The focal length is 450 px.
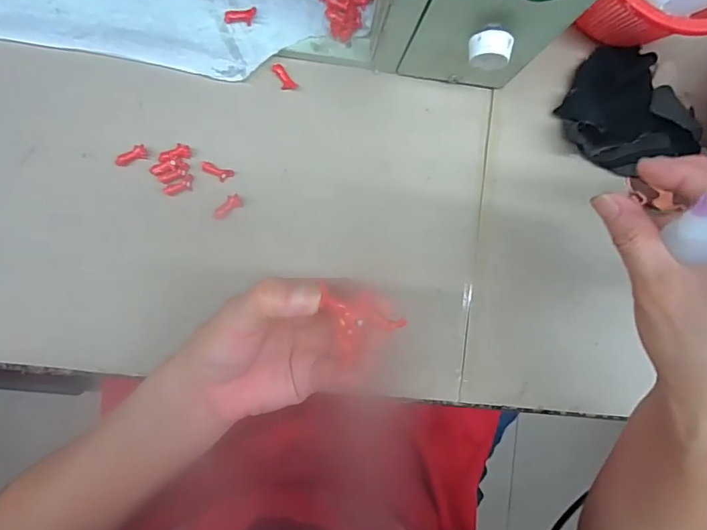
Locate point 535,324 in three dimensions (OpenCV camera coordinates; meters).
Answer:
(0.146, 0.048, 0.366)

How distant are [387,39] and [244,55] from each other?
4.09 inches

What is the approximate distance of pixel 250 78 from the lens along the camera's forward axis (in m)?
0.329

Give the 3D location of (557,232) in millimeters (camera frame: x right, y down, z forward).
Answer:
(162, -26, 363)

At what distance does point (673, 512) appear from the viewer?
263mm

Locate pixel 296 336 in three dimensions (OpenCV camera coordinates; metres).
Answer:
(-0.035, 0.043, 0.271)

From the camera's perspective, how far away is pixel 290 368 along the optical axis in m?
0.266

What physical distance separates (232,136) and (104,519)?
0.869ft

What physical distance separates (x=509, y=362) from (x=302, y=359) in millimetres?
183

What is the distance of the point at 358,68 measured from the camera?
340 millimetres

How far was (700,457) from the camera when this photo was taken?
0.237m

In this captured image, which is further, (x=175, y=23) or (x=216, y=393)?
(x=175, y=23)

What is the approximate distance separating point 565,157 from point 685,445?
0.217 meters

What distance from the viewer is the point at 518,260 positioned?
0.365 metres

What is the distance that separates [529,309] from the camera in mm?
366

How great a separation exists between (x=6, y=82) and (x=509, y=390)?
428 millimetres

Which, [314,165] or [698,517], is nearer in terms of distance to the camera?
[698,517]

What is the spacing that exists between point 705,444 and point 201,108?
14.41 inches

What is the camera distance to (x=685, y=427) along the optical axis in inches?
9.14

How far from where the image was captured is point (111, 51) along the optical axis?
1.041 ft
